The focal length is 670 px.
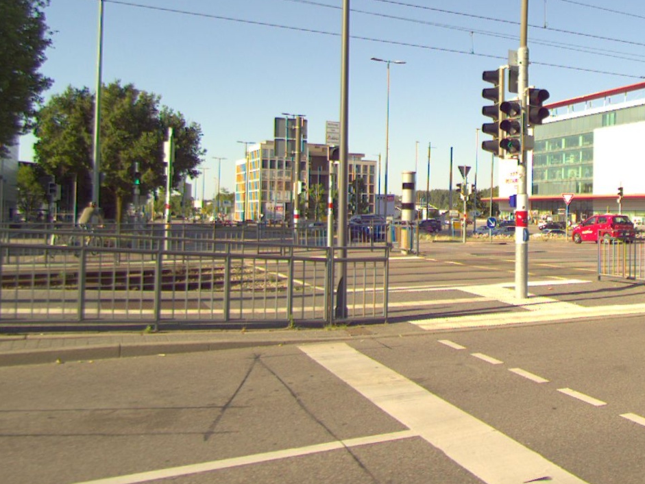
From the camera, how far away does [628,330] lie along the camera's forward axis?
7572 mm

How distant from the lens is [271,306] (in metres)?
9.19

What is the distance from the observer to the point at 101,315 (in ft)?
24.4

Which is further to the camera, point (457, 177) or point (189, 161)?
point (189, 161)

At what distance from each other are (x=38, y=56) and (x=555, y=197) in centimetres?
3023

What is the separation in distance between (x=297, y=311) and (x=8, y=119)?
31669 mm

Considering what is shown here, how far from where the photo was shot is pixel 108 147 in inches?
2015

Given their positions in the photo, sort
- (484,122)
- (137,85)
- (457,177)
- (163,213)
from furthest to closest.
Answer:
1. (137,85)
2. (457,177)
3. (163,213)
4. (484,122)

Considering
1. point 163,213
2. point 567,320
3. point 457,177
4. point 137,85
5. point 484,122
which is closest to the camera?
point 567,320

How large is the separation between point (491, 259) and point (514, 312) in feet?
26.9

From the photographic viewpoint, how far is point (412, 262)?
15.6 metres

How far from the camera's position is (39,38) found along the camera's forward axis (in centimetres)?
3482

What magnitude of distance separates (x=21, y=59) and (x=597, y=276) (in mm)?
30152

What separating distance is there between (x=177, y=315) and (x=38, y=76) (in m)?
30.1

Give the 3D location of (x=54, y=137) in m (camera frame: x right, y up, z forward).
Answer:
(-18.05, 7.08, 50.70)

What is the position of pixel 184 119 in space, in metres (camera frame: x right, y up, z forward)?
(-10.31, 9.14, 54.59)

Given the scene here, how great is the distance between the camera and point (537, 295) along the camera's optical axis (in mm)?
9924

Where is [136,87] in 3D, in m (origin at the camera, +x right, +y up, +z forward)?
(-13.86, 11.42, 54.62)

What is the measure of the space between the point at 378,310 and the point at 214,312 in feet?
6.49

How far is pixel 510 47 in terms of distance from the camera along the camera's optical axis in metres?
10.2

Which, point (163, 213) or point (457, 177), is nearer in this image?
point (163, 213)

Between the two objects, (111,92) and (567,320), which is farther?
(111,92)

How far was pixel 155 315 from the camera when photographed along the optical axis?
752 centimetres
